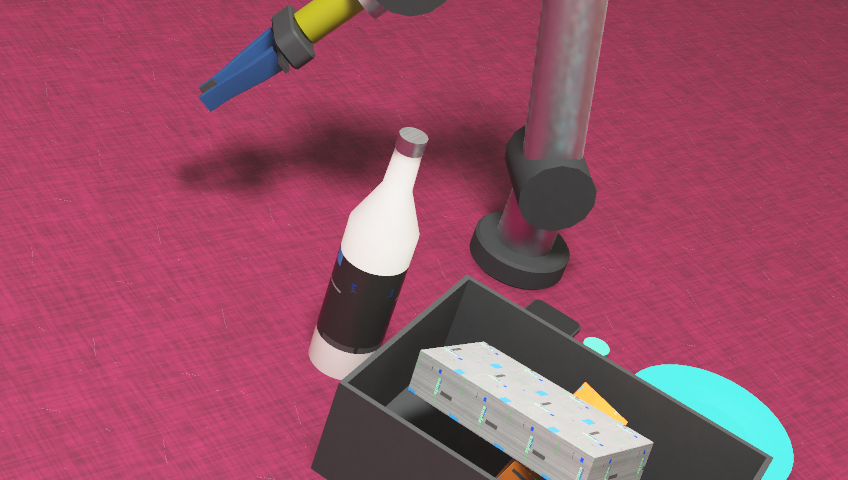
The nearer to the camera, of the surface at (472,39) and the bottle at (370,265), is the bottle at (370,265).
The nearer to the camera, of the box at (527,415) and the surface at (574,109), is the box at (527,415).
The nearer to the camera, of the surface at (323,454) and the surface at (582,215), is the surface at (323,454).
The distance between the lens and the surface at (449,337) is 1.62m.
The distance from the camera to the surface at (153,314) comes out to 1.56m.
Relative to the camera, the surface at (626,413) sits at a depth of 1.53m.
The distance from the bottle at (370,265) to the box at (527,415) is 0.24m.
